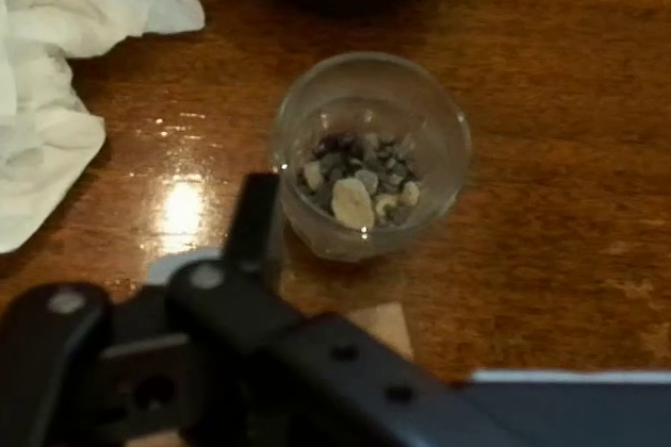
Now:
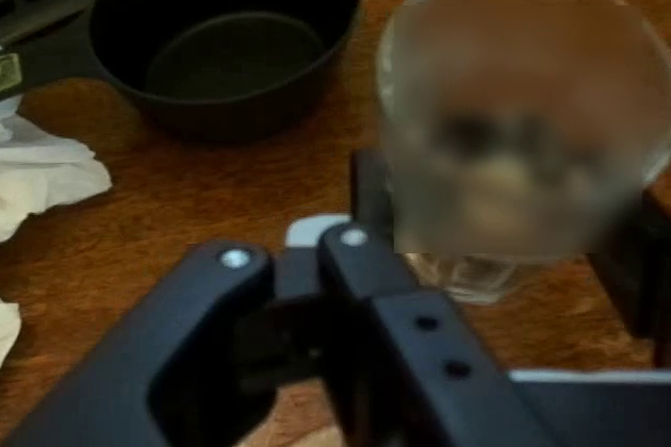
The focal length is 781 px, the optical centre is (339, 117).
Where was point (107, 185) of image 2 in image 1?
[200, 24]
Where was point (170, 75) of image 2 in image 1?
out of view
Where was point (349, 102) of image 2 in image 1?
[443, 1]
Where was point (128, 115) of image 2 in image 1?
out of view
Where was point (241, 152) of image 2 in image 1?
[330, 24]
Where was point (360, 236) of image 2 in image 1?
on the gripper
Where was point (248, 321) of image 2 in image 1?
on the gripper
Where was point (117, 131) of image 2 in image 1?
out of view
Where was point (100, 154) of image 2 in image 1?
out of view
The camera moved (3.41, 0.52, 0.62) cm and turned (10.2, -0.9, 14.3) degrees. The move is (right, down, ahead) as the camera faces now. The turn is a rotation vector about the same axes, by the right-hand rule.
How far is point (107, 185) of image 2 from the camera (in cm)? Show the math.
Match in image 1: (200, 24)
Lens distortion: small
With the camera's turn undone = (200, 24) rotated by (-10.2, 0.9, -14.3) degrees = (211, 198)
Shift in x = 211 - 107 = 104 px
Pixels from centre = 211 - 339 = -128 px
Depth = (focal length * move right - pixels from centre * move ahead) / shift = (781 * 3.41 - (-128) * 0.62) / 104 = (2663.21 - (-79.36)) / 104 = 2742.57 / 104 = 26.4 cm
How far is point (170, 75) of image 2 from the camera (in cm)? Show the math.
Match in image 1: out of view, so can't triangulate
Estimated depth ≈ 29.3 cm
